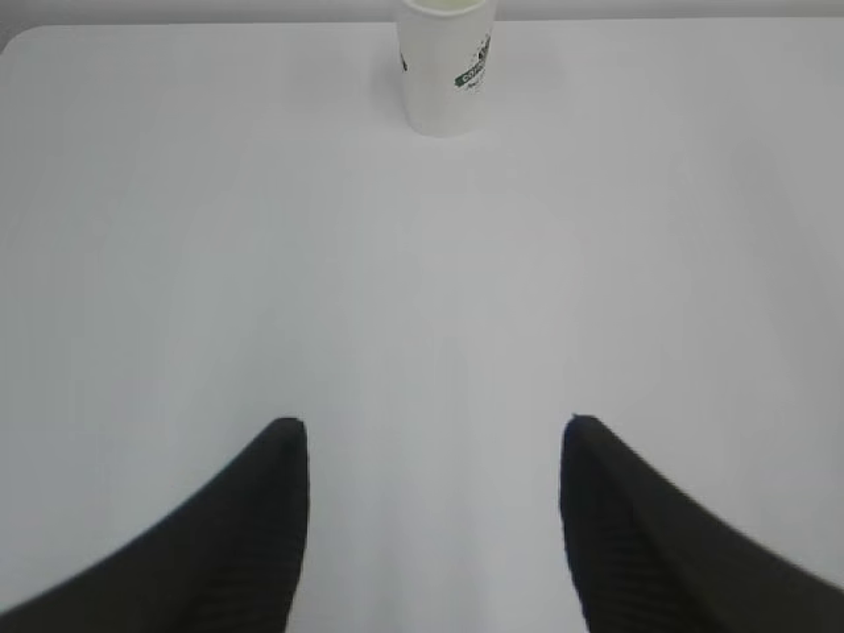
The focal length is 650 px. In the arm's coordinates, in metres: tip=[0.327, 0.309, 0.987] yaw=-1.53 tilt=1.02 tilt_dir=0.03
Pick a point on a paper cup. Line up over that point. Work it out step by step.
Paper cup: at (443, 33)
Spot straight below the gripper: below the image
Offset right in the image ≈ 0.014 m
Offset up in the image ≈ 0.357 m
Image right, in the arm's axes = (cos(yaw), sin(yaw)) = (cos(-1.53), sin(-1.53)) = (0.041, -0.999)
Image up, in the arm's axes = (-sin(yaw), cos(yaw)) = (0.999, 0.041)
Move = offset right · image right + offset up · image up = 0.014 · (0.041, -0.999) + 0.357 · (0.999, 0.041) = (0.357, 0.001) m
Target = tip + move = (0.327, 0.309) + (0.357, 0.001) = (0.684, 0.310) m
Distance to move = √(0.357² + 0.001²) = 0.357 m
Lined up to begin with (within 0.02 m)? 0.357 ≥ 0.02, so no
